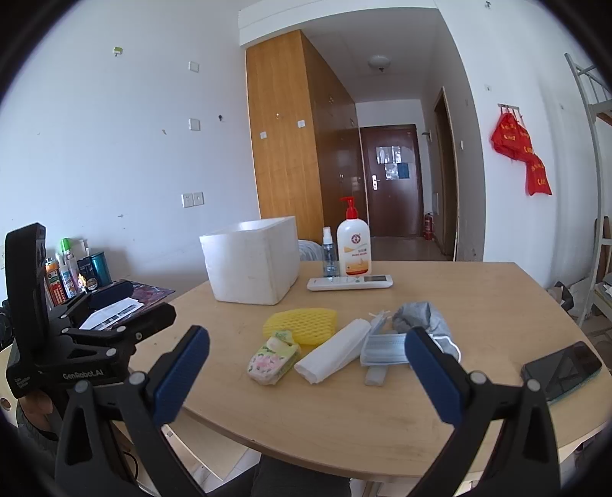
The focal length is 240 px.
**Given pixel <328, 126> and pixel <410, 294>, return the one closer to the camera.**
In the comparison between pixel <328, 126> and pixel <410, 294>, the closer to the camera is pixel <410, 294>.

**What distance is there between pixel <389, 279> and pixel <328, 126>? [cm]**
A string stretched from pixel <389, 279> to pixel <328, 126> would measure 204 cm.

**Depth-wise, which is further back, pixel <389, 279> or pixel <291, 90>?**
In terms of distance to the camera, between pixel <389, 279> and pixel <291, 90> the larger belongs to pixel <291, 90>.

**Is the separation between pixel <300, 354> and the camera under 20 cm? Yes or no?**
no

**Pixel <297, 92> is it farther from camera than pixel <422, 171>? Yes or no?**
no

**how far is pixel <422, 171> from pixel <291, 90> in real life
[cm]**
Going straight from pixel <291, 90> to pixel <422, 171> covers 290 cm.

